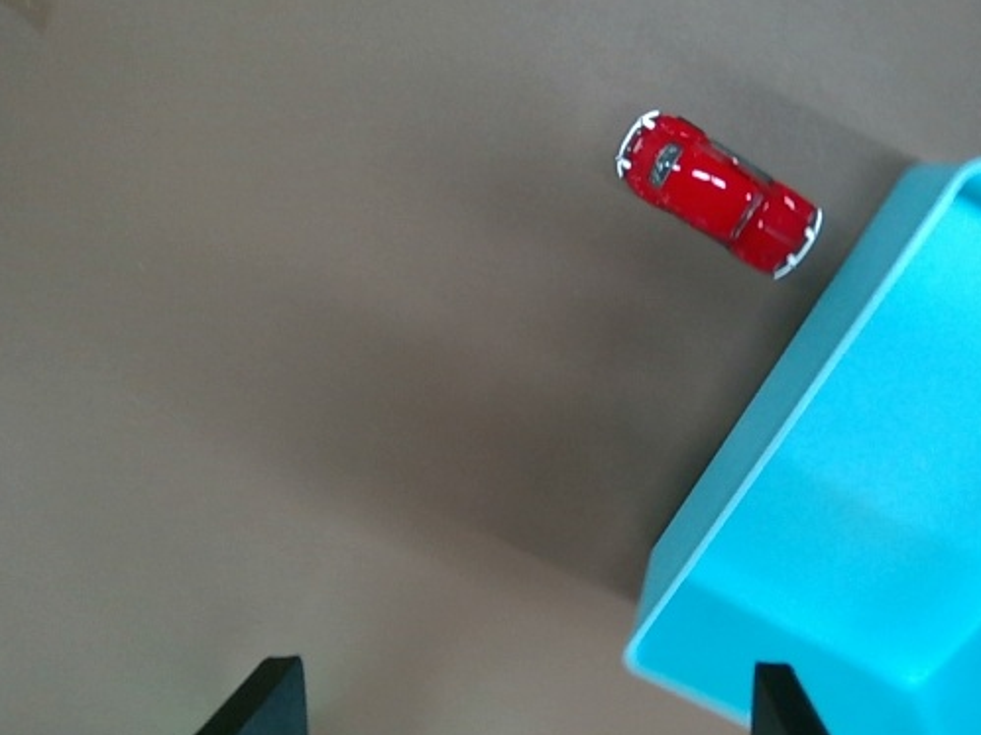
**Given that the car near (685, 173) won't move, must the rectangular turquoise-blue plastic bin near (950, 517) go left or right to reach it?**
left

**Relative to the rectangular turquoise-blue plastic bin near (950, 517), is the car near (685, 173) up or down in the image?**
up

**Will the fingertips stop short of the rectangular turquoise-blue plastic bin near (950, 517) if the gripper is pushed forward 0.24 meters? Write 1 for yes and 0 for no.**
1

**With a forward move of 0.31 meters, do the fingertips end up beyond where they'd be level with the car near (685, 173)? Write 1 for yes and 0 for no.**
1

